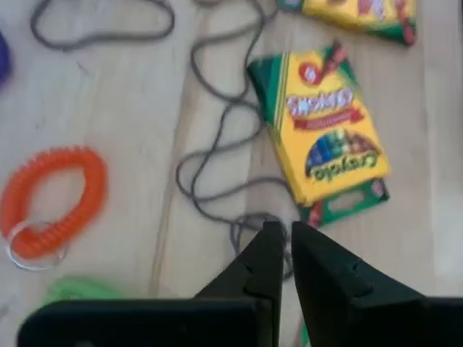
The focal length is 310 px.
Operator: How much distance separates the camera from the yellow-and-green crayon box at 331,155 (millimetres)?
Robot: 197
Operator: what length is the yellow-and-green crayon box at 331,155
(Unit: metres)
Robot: 0.111
